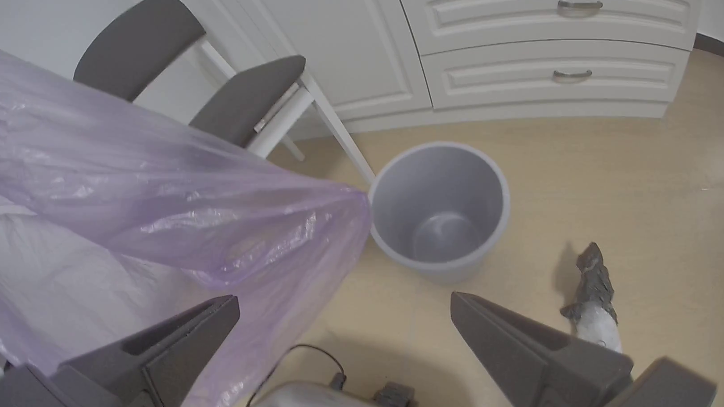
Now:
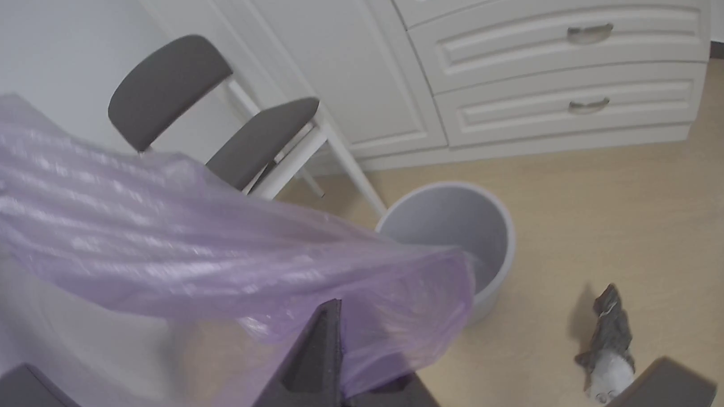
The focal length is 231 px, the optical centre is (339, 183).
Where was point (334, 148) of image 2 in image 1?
[320, 109]
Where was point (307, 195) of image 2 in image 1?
[288, 159]
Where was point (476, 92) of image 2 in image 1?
[464, 54]
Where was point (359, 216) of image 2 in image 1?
[346, 177]
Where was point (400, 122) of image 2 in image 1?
[384, 84]
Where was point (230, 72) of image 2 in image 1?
[203, 32]
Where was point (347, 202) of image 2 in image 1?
[331, 165]
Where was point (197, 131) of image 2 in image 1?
[167, 100]
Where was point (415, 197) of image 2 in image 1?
[408, 157]
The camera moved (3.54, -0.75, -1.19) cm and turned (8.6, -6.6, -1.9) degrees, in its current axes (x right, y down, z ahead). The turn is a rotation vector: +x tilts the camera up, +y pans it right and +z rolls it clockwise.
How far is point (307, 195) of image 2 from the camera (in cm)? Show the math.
Same point in image 1: (288, 159)
Lens distortion: small
With the camera's turn undone = (288, 159) rotated by (-8.6, 6.6, 1.9) degrees = (316, 193)
Parallax in x = 316 - 307 = 9 px, too small to triangulate
Depth ~ 106.3 cm
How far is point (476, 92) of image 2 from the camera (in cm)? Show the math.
Same point in image 1: (464, 54)
Lens distortion: too large to triangulate
Depth ~ 50.1 cm
